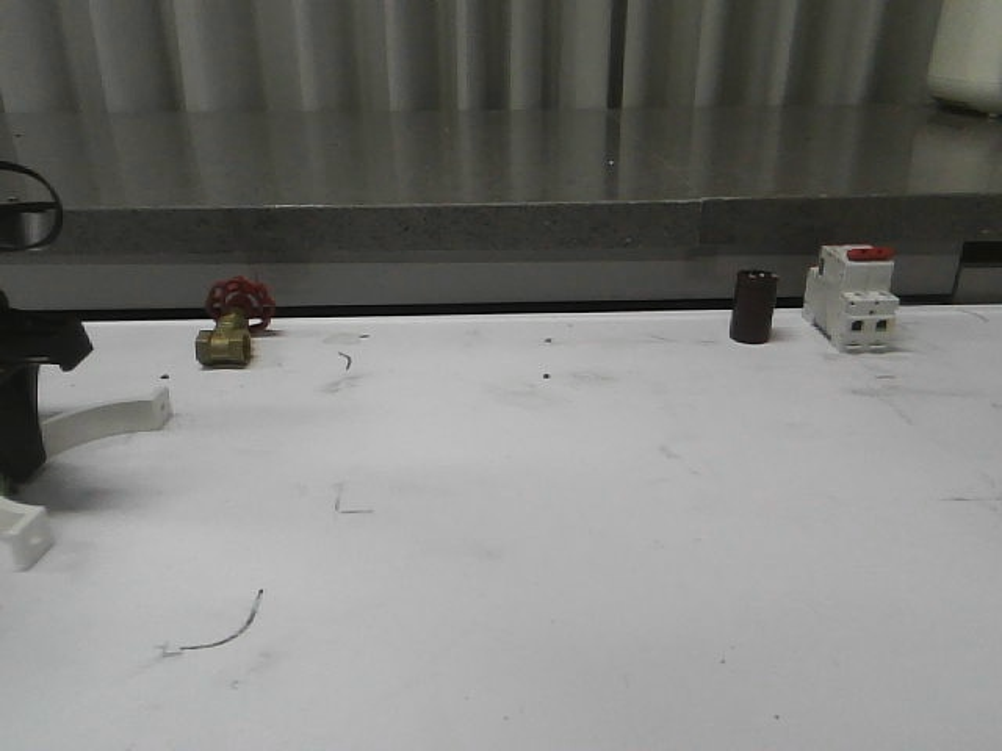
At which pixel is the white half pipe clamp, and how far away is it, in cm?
(61, 432), 44.9 cm
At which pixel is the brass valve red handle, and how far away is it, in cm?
(238, 305), 59.9 cm
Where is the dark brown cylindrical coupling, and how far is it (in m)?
(752, 318), 0.579 m
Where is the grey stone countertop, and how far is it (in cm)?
(130, 183), 126.3 cm
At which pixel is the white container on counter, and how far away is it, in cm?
(965, 63), 101.2 cm
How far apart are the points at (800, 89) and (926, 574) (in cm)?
112.5
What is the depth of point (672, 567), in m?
0.361
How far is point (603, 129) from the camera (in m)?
1.227
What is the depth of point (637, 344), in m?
0.599
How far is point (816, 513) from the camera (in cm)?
39.8
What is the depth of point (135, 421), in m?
0.472
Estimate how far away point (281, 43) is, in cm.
125.3
